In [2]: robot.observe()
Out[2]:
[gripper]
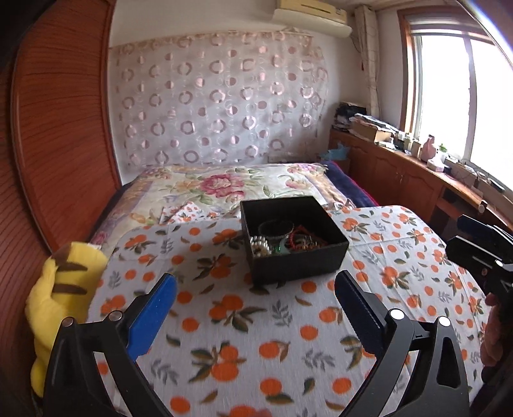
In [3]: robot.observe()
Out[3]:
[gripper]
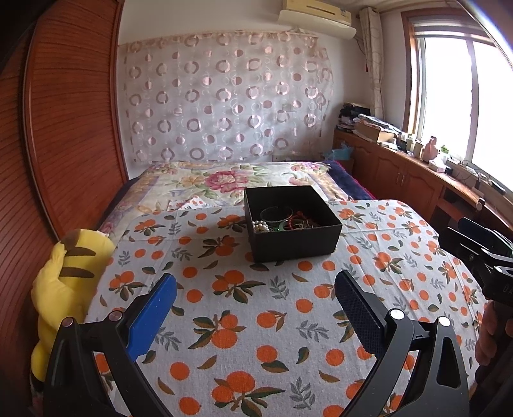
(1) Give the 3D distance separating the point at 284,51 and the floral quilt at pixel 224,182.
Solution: 1645mm.
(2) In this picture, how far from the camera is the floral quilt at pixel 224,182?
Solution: 1155mm.
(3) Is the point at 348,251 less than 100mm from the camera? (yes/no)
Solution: No.
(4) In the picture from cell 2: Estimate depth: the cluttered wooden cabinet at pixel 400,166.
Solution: 1193mm.
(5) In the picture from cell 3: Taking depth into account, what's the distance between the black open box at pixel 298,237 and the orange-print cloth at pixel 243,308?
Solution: 114mm.
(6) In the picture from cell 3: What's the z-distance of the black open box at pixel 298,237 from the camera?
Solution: 257mm.
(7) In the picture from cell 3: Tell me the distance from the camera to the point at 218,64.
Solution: 1506mm.
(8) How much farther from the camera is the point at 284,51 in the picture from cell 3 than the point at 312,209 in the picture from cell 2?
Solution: 1168mm.
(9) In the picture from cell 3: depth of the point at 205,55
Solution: 1431mm.
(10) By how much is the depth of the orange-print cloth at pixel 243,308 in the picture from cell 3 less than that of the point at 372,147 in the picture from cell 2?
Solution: 1267mm.
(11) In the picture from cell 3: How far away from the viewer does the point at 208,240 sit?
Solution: 316mm.
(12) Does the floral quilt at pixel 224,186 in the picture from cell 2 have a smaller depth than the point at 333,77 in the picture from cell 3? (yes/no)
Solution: Yes.
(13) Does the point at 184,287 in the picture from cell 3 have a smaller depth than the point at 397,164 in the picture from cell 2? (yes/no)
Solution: Yes.
